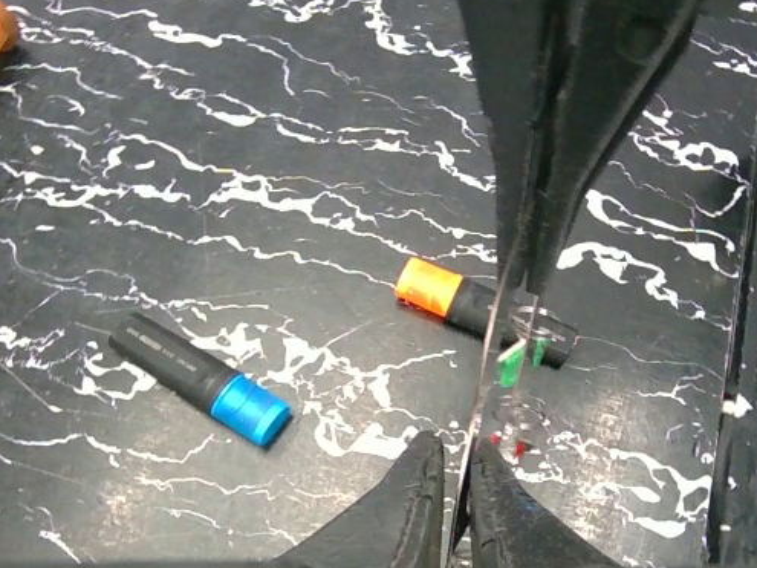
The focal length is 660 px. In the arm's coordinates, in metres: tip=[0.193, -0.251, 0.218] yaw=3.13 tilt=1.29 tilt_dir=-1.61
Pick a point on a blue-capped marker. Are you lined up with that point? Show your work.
Blue-capped marker: at (193, 374)
Going straight down, the gripper lands at: (419, 559)
Error right in the picture ≈ -0.122 m
Error up in the picture ≈ 0.089 m
Picture right, in the arm's axes = (cos(yaw), sin(yaw)) = (cos(3.13), sin(3.13)) = (-1.000, 0.012)
Picture up, in the arm's axes = (-sin(yaw), cos(yaw)) = (-0.012, -1.000)
Move = error right × picture right + error up × picture up = -0.122 × (-1.000, 0.012) + 0.089 × (-0.012, -1.000) = (0.121, -0.090) m
Target = tip + move = (0.193, -0.251) + (0.121, -0.090) = (0.314, -0.341) m
Distance to move = √(0.121² + (-0.090)²) = 0.151 m
Lined up (within 0.02 m)? 0.151 ≥ 0.02, so no
